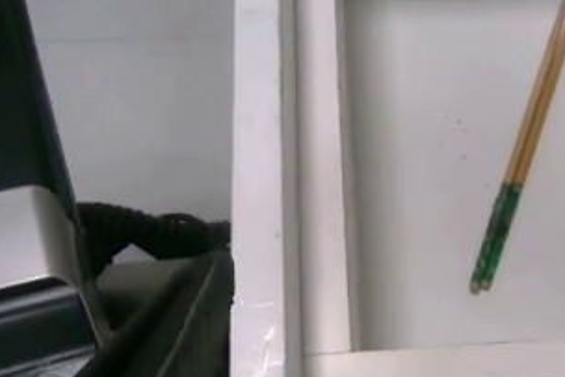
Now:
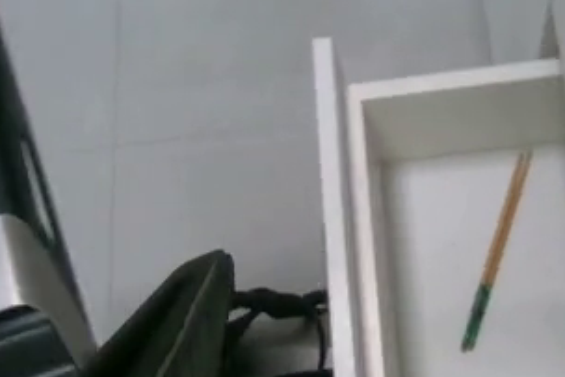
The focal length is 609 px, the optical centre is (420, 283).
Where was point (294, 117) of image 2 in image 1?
[225, 42]
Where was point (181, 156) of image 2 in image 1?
[69, 82]
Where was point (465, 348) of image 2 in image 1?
[477, 284]
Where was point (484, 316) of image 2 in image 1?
[508, 235]
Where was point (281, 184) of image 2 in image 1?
[201, 122]
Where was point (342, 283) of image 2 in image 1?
[269, 55]
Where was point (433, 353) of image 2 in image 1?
[424, 289]
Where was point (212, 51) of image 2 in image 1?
out of view
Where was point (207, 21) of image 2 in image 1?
out of view
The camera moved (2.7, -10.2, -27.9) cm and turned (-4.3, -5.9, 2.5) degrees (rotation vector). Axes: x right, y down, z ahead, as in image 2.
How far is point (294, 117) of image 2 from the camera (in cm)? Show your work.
Same point in image 1: (225, 42)
Lens distortion: small
Corrected for the turn = (225, 42) rotated by (4.3, 5.9, -2.5) degrees = (276, 3)
Disparity in y = 3 - 117 = -114 px
Pixels from centre = 3 - 283 = -280 px
Depth = (focal length × move down - pixels from centre × move ahead) / disparity = (609 × (-10.2) - (-280) × (-27.9)) / (-114) = (-6211.8 - 7812) / (-114) = -14023.8 / (-114) = 123.0 cm
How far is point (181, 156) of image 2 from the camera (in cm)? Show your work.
Same point in image 1: (69, 82)
Lens distortion: small
Corrected for the turn = (69, 82) rotated by (4.3, 5.9, -2.5) degrees = (131, 56)
Disparity in y = 56 - 156 = -100 px
Pixels from centre = 56 - 283 = -227 px
Depth = (focal length × move down - pixels from centre × move ahead) / disparity = (609 × (-10.2) - (-227) × (-27.9)) / (-100) = (-6211.8 - 6333.3) / (-100) = -12545.1 / (-100) = 125.5 cm
